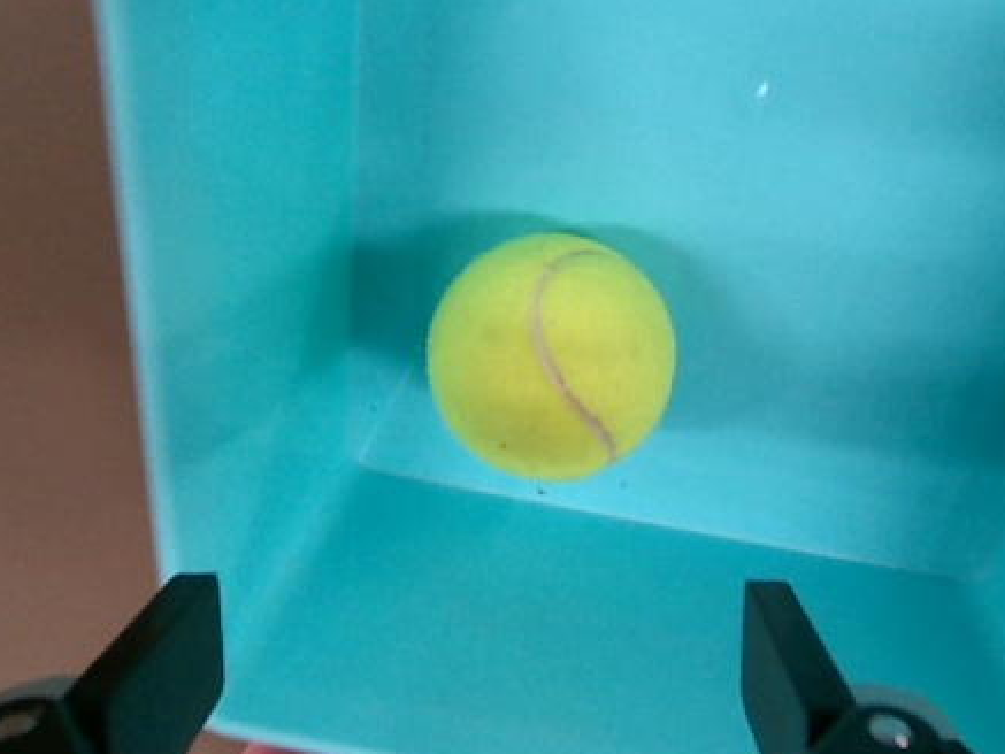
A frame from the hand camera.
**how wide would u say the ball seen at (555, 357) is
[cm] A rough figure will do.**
About 6 cm.

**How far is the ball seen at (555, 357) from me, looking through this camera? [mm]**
About 204 mm.

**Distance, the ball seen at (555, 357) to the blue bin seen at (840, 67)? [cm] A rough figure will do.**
About 10 cm.

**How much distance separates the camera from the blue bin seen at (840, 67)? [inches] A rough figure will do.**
About 9 in.

